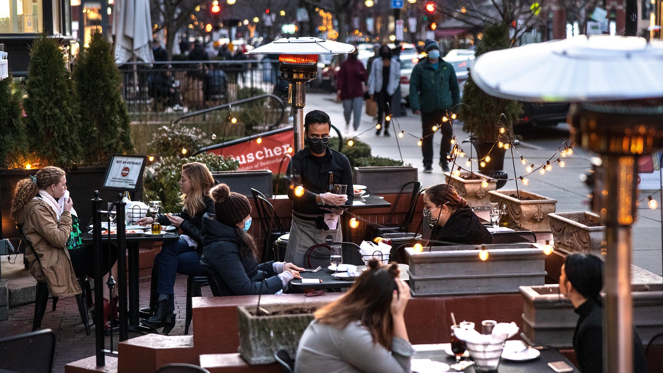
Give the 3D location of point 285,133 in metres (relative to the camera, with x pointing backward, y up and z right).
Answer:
(-21.16, 0.77, -0.67)

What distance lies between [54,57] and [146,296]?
3.01 metres

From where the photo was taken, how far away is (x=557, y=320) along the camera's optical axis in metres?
8.10

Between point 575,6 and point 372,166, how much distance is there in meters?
37.4

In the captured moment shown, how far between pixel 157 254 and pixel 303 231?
1.35m

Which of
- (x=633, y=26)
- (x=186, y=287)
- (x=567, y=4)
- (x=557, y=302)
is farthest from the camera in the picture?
(x=567, y=4)

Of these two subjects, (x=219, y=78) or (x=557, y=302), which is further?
(x=219, y=78)

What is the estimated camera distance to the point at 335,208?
1137 cm

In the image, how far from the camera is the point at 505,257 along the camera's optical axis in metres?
9.06

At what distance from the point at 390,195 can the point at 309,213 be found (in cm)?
452

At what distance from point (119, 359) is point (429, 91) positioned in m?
15.4

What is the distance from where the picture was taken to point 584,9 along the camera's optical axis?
61.0 metres

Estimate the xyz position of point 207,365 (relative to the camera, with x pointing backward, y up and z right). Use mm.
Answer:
(-7500, -926, -643)

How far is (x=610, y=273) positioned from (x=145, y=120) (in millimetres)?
23696

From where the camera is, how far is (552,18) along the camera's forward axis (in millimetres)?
62875

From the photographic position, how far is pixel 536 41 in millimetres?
53156

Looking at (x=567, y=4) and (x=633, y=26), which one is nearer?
(x=633, y=26)

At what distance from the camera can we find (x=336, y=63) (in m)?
63.8

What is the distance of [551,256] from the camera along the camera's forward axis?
11.2 m

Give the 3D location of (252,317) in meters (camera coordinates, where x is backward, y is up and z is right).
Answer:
(-7.37, -0.66, -0.40)

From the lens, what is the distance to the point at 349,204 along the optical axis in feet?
38.8

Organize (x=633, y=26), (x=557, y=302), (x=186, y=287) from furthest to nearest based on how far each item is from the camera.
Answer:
(x=633, y=26), (x=186, y=287), (x=557, y=302)
